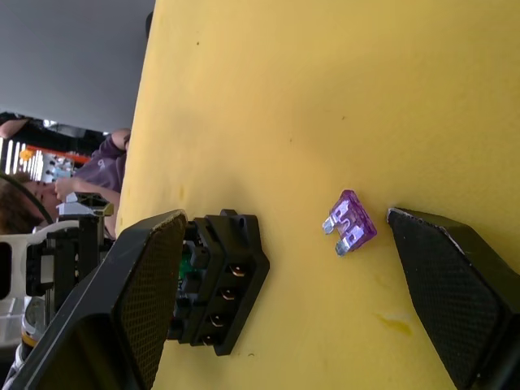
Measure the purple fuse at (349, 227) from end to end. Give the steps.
Physical span ≈ 1.7 cm
Endpoints: (335, 204), (360, 246)
Apparent span = √((360 − 335)² + (246 − 204)²) = 49 px
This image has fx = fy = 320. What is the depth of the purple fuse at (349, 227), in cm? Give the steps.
Depth = focal length × physical span / apparent span = 320 × 1.7 / 49 = 11.1 cm
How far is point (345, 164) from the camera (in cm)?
11.4
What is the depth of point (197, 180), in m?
0.221
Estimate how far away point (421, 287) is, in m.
0.082
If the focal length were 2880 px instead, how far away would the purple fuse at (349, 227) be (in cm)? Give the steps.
Depth = focal length × physical span / apparent span = 2880 × 1.7 / 49 = 99.9 cm
